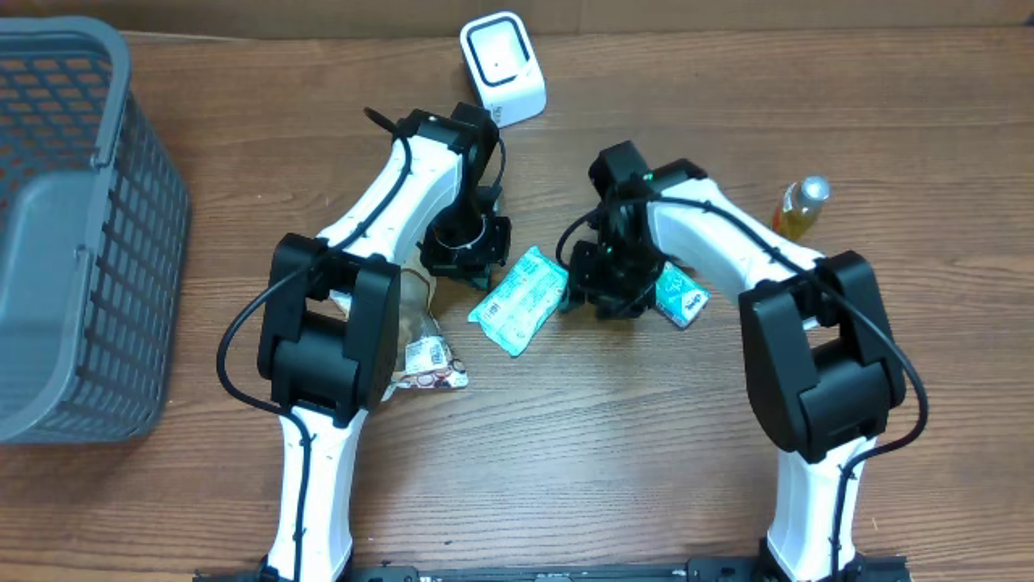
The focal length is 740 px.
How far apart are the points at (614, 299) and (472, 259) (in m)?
0.167
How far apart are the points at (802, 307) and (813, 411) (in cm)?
7.7
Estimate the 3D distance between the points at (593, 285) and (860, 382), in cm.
35.5
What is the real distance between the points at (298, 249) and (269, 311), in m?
0.053
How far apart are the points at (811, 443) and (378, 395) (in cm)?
32.5
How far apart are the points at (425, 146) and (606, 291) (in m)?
0.278
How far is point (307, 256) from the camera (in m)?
0.536
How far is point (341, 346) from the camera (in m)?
0.557
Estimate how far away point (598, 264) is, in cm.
83.2
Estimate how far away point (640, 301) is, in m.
0.839
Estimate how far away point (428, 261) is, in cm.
84.7
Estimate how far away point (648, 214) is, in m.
0.676
